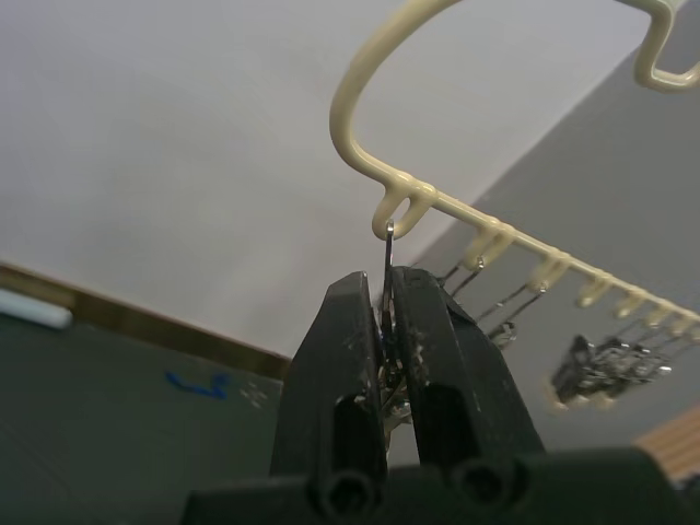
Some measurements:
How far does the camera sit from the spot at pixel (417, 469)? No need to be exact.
~5cm
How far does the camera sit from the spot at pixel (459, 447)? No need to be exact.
~6cm
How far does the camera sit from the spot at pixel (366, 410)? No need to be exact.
~7cm
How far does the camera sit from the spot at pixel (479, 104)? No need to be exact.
~80cm
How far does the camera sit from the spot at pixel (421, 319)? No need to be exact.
~8cm
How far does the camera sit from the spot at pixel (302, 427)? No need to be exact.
~7cm
